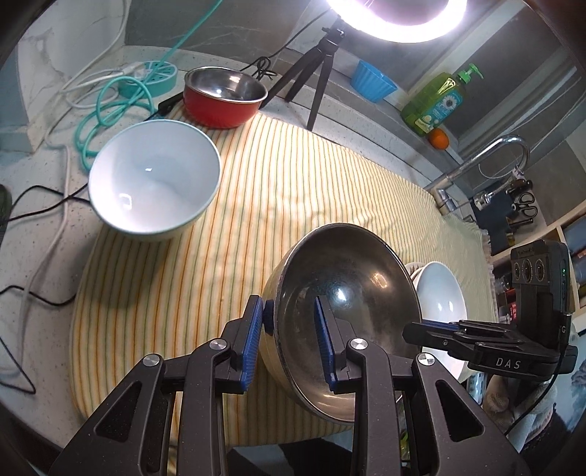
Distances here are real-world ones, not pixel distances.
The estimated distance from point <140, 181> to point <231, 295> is 0.133 m.
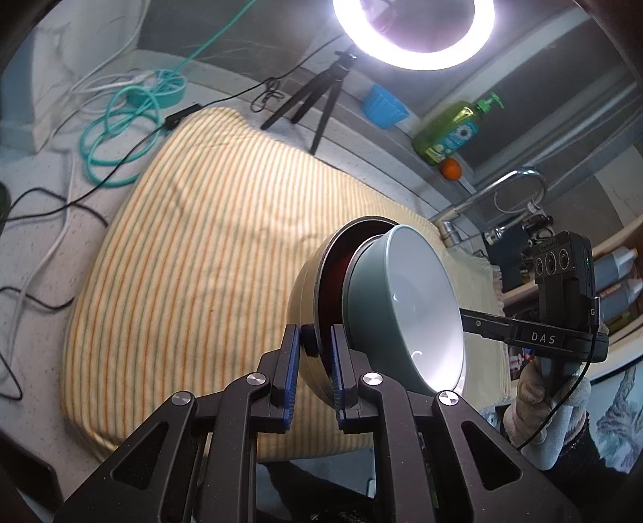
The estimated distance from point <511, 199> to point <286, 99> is 0.768 m.
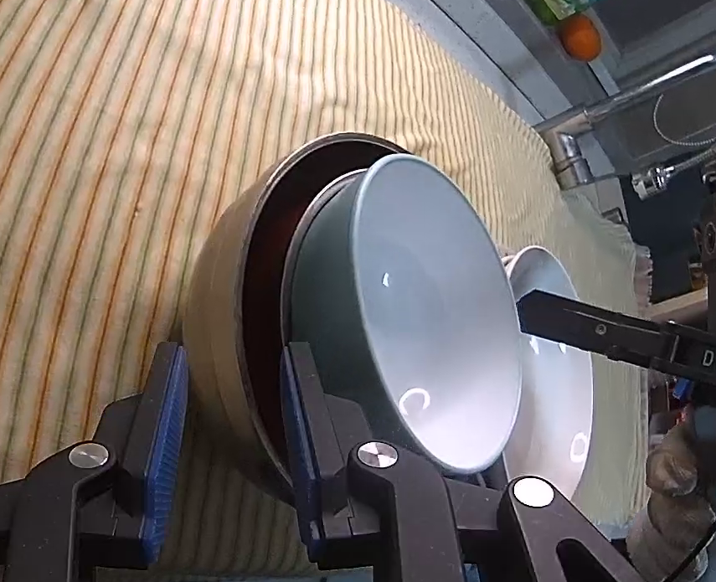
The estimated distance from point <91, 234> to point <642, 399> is 0.762 m.
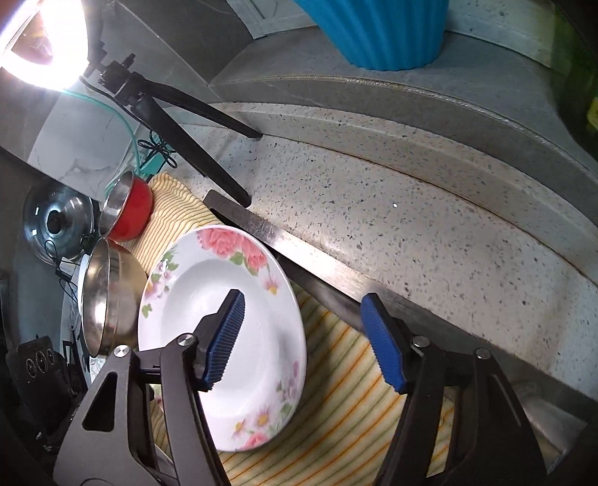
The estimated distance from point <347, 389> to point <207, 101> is 0.391 m.
